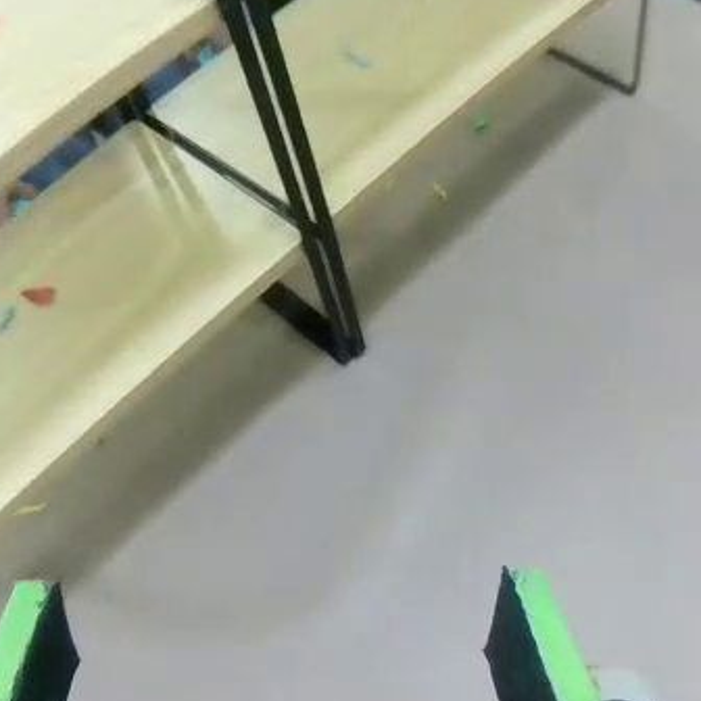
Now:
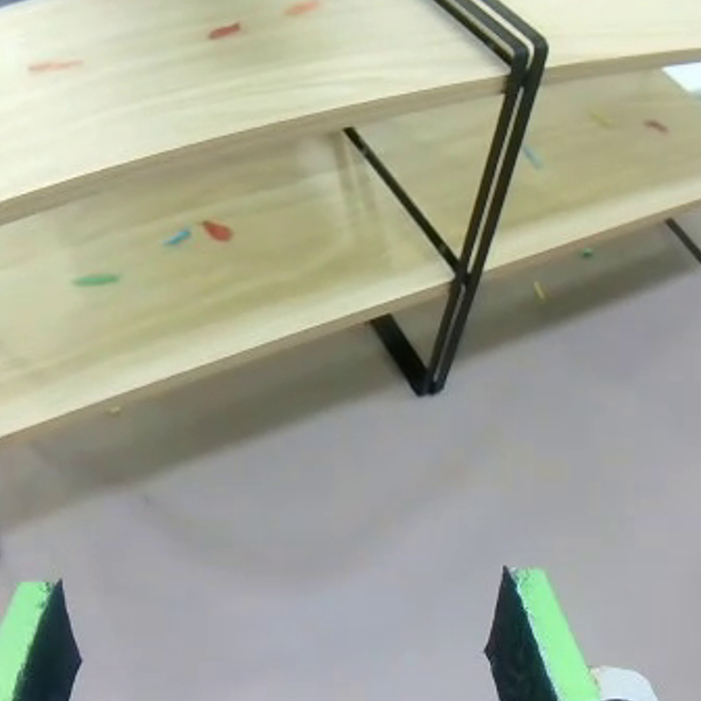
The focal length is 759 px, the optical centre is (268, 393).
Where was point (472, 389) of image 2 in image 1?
[401, 331]
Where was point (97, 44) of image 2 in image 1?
out of view
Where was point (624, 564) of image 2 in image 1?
[638, 460]
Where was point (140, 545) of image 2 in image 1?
[113, 639]
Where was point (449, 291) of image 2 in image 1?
[305, 252]
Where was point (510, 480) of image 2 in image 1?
[476, 418]
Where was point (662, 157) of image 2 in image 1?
out of view
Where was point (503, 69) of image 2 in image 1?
out of view
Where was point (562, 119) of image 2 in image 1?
[379, 2]
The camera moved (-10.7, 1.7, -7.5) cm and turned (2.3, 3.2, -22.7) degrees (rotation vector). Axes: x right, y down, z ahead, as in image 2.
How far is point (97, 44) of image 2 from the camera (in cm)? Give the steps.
Same point in image 1: out of view, so can't triangulate
Depth: about 39.4 cm
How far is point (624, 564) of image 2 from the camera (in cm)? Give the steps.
Same point in image 1: (638, 460)
Lens distortion: too large to triangulate
Depth: about 58.8 cm
